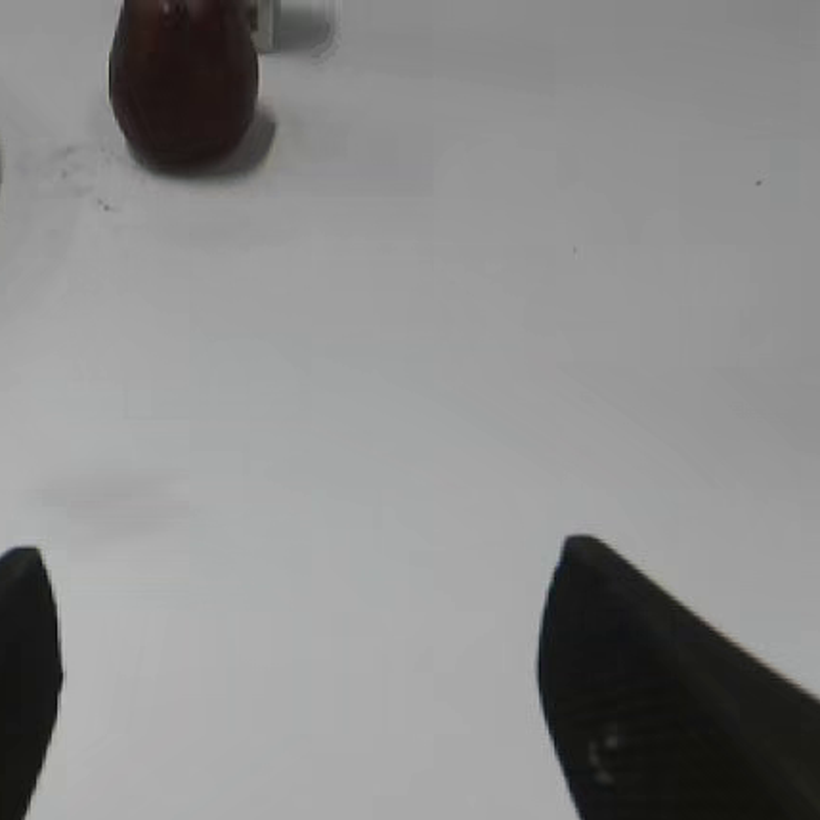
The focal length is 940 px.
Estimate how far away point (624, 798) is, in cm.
9.7
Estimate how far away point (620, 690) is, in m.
0.097
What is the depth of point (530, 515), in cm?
39.3
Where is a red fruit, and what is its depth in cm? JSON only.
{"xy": [184, 79], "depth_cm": 44.6}
